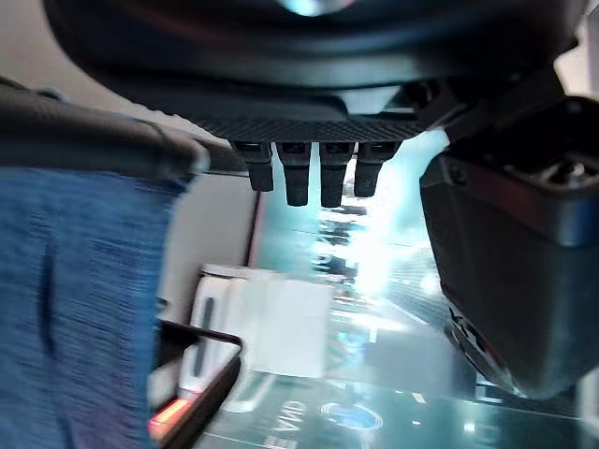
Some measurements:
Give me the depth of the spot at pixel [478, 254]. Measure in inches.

Around 2.7 in.

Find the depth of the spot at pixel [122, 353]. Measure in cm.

Around 18.2 cm.

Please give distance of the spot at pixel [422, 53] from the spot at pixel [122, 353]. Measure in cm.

Around 22.2 cm.

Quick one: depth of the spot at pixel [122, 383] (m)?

Around 0.184 m.

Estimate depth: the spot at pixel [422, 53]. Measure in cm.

Around 4.4 cm.

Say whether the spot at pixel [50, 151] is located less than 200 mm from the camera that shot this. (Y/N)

Y.

